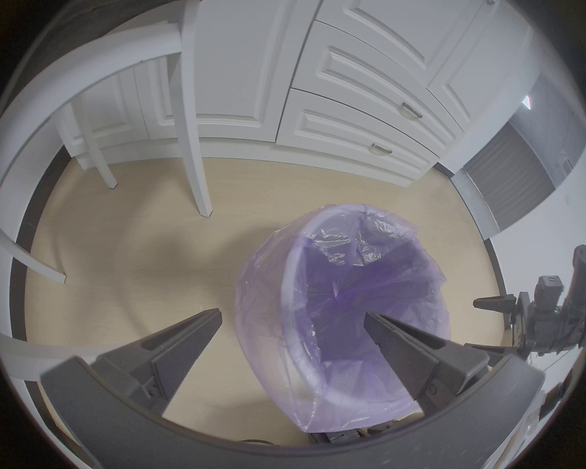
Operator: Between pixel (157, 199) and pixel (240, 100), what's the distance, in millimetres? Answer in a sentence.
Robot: The distance separating pixel (157, 199) and pixel (240, 100) is roughly 349 millimetres.
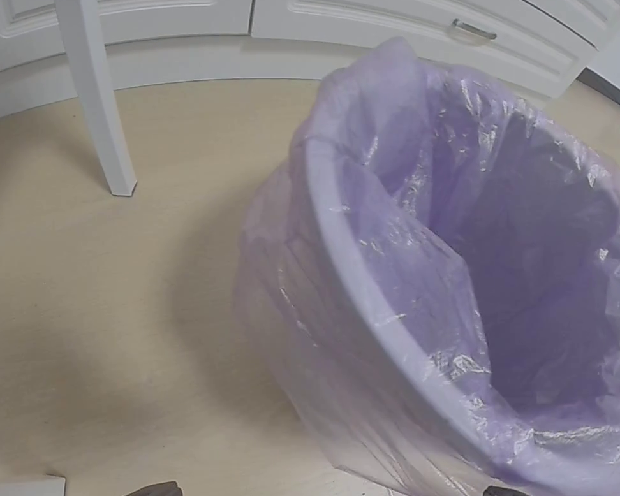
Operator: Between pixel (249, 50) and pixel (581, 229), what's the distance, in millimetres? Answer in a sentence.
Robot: The distance separating pixel (249, 50) and pixel (581, 229) is roughly 528 millimetres.
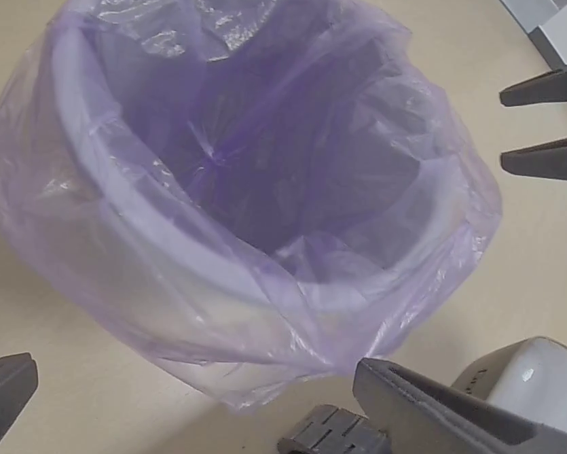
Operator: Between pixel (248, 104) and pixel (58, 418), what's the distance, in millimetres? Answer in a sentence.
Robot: The distance separating pixel (248, 104) and pixel (58, 418) is roughly 314 millimetres.
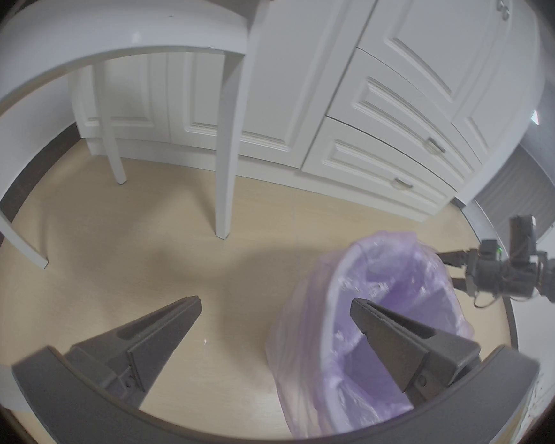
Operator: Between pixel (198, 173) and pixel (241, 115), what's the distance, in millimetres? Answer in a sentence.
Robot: The distance separating pixel (198, 173) and pixel (241, 115) is roughly 368 millimetres.
